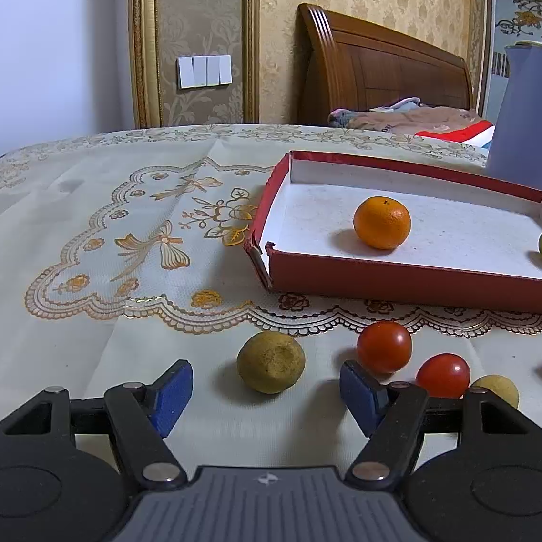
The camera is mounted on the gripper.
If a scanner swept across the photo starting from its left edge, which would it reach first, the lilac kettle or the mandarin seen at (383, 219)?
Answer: the mandarin
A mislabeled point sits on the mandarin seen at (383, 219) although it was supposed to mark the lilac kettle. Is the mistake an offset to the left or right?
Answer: left
